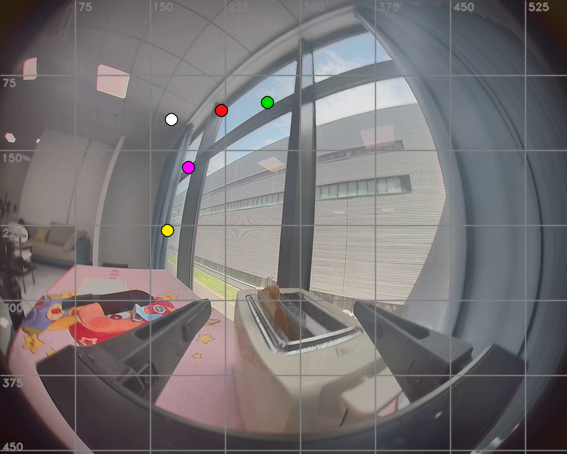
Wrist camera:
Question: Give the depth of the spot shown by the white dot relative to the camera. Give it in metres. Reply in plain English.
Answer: It's 1.85 m away.

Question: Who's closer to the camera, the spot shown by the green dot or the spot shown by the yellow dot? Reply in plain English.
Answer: That's the spot shown by the green dot.

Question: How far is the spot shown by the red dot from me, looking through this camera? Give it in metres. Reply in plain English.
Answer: Estimated at 1.72 m.

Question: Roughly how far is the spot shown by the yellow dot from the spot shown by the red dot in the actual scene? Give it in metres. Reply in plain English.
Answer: roughly 1.84 m

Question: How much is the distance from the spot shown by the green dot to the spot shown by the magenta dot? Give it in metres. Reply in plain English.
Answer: It's about 1.51 m.

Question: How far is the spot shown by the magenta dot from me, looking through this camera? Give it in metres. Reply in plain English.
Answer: Looks like 1.94 m.

